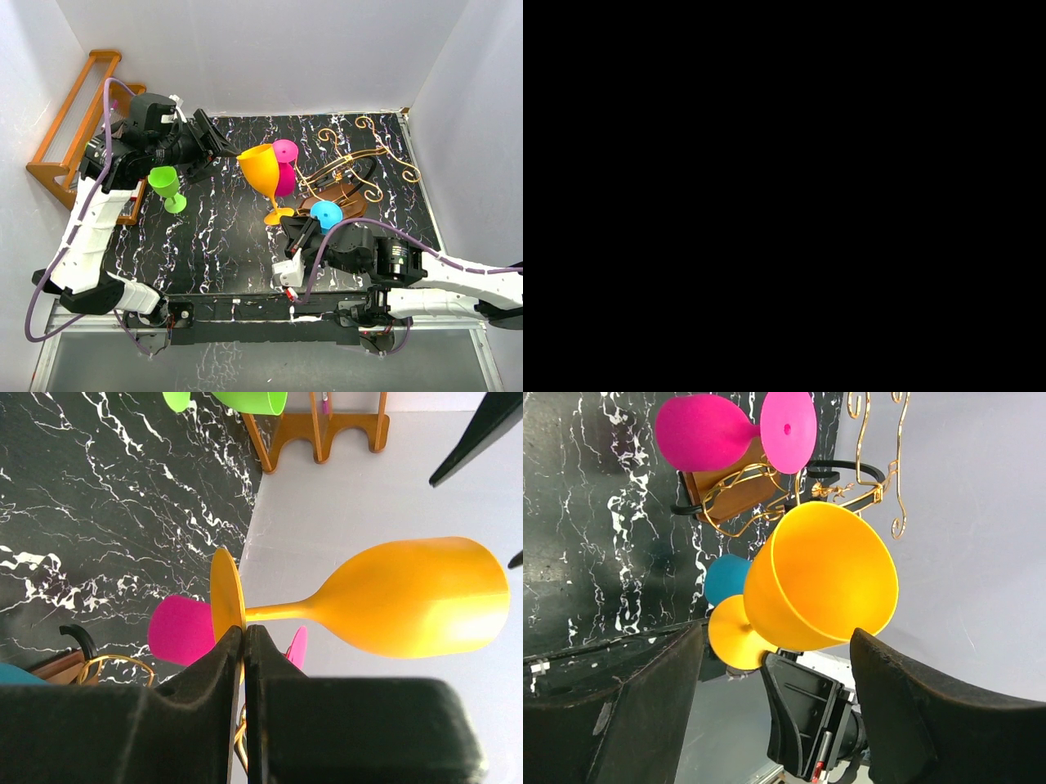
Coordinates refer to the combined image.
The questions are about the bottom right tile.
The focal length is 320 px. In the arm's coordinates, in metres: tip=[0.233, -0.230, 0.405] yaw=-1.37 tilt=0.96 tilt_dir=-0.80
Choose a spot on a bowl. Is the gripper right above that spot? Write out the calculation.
Bowl: pixel (822, 575)
Spot straight below the gripper: (529, 522)
Offset right in the picture ≈ 0.090 m
Offset up in the picture ≈ -0.007 m
Picture right, in the arm's axes = (cos(yaw), sin(yaw)) = (cos(-1.37), sin(-1.37)) = (0.199, -0.980)
Picture up, in the arm's axes = (-sin(yaw), cos(yaw)) = (0.980, 0.199)
Move = offset right · picture right + offset up · picture up = 0.090 · (0.199, -0.980) + (-0.007) · (0.980, 0.199) = (0.011, -0.090) m
New position = tip + move = (0.233, -0.230) + (0.011, -0.090) = (0.244, -0.320) m
Distance to move = √(0.011² + (-0.090)²) = 0.091 m
Lined up (within 0.02 m)? 0.091 ≥ 0.02, so no
